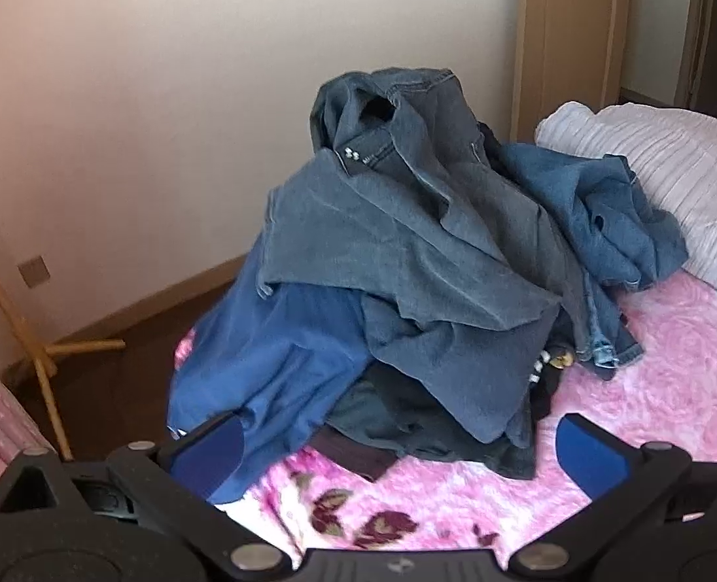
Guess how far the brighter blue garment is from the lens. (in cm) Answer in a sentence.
Its depth is about 50.5 centimeters.
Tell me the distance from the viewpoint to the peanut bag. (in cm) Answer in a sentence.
This photo doesn't show any peanut bag.
